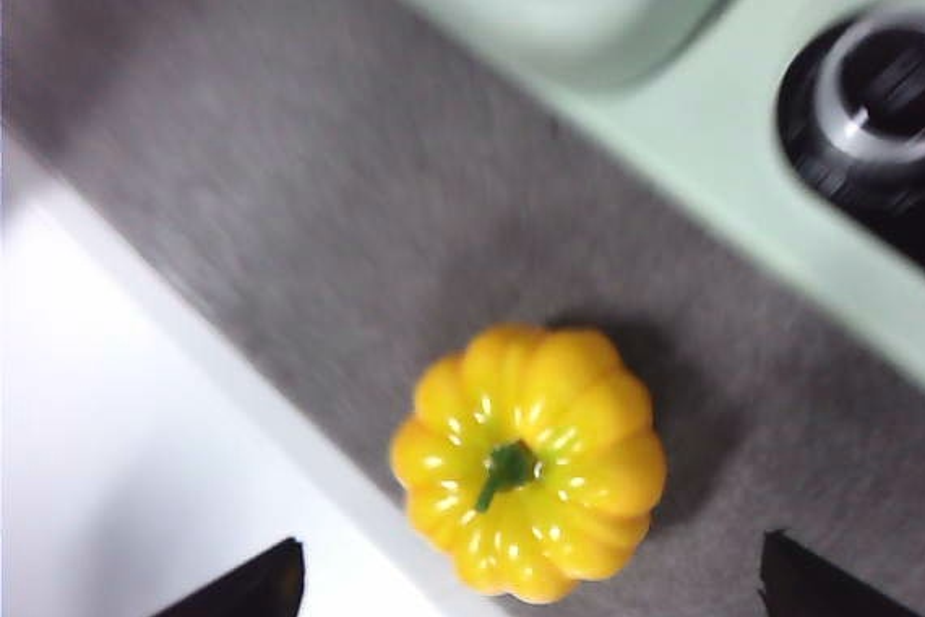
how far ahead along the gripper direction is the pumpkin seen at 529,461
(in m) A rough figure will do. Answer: It's 0.07 metres.
